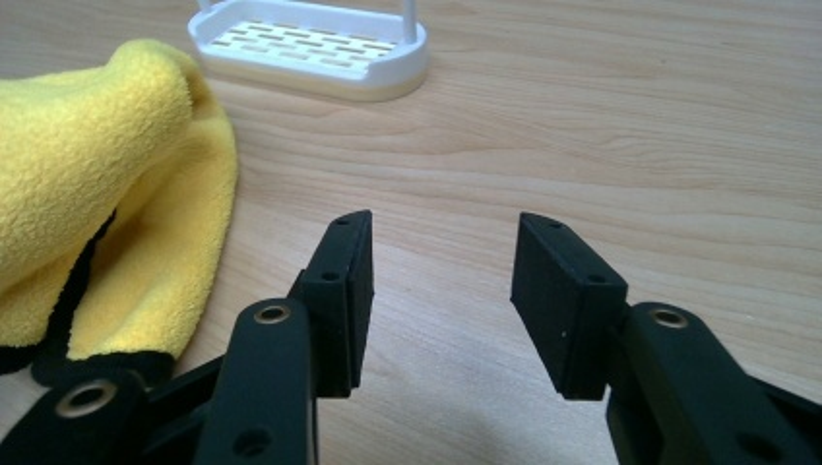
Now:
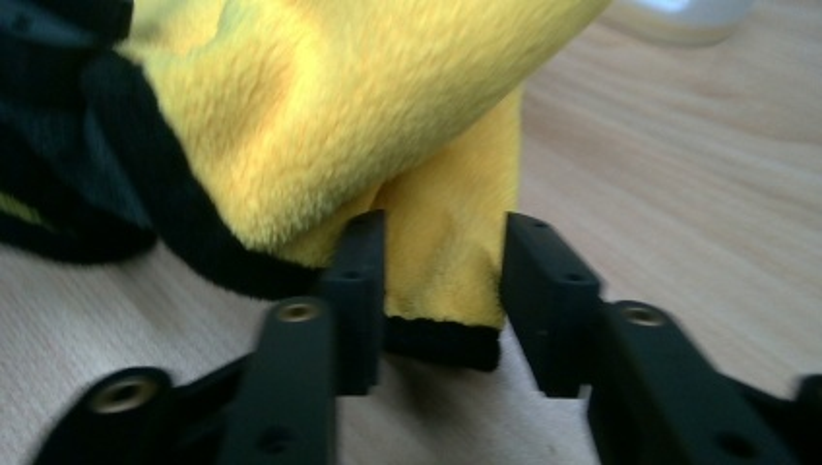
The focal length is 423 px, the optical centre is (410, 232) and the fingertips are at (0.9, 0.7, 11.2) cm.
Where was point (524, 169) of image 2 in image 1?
[238, 228]
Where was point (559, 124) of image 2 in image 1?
[276, 184]
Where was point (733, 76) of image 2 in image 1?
[417, 115]
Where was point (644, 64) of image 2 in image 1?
[350, 122]
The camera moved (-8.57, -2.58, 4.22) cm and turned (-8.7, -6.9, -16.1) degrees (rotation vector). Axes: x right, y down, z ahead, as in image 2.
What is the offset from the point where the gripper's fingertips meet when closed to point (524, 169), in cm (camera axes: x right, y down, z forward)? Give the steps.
Match in image 1: (238, 228)
Lens distortion: small
Without the rotation = (238, 228) rotated by (8.7, 6.9, 16.1) degrees = (308, 125)
Disparity in x = 308 - 524 = -216 px
Pixels from centre = 308 - 410 = -102 px
Depth = (focal length * move right - pixels from centre * move ahead) / disparity = (423 * (-8.57) - (-102) * 4.22) / (-216) = (-3625.11 - (-430.44)) / (-216) = -3194.67 / (-216) = 14.8 cm
Right of the camera = (x - centre x) * depth / focal length = (524 - 410) * 14.8 / 423 = 4.0 cm
Down from the camera = (y - centre y) * depth / focal length = (169 - 232) * 14.8 / 423 = -2.2 cm
Offset = (right, down, depth) - fingertips = (4.0, -2.2, 14.8) - (0.9, 0.7, 11.2) = (3.1, -2.9, 3.6) cm
Is that point where the fingertips would close? no
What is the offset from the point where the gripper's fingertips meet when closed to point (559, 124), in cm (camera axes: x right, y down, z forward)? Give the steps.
Match in image 1: (276, 184)
Lens distortion: small
Without the rotation = (276, 184) rotated by (8.7, 6.9, 16.1) degrees = (354, 91)
Disparity in x = 354 - 559 = -205 px
Pixels from centre = 354 - 410 = -56 px
Depth = (focal length * move right - pixels from centre * move ahead) / disparity = (423 * (-8.57) - (-56) * 4.22) / (-205) = (-3625.11 - (-236.32)) / (-205) = -3388.79 / (-205) = 16.5 cm
Right of the camera = (x - centre x) * depth / focal length = (559 - 410) * 16.5 / 423 = 5.8 cm
Down from the camera = (y - centre y) * depth / focal length = (124 - 232) * 16.5 / 423 = -4.2 cm
Offset = (right, down, depth) - fingertips = (5.8, -4.2, 16.5) - (0.9, 0.7, 11.2) = (4.9, -4.9, 5.3) cm
Is that point where the fingertips would close? no
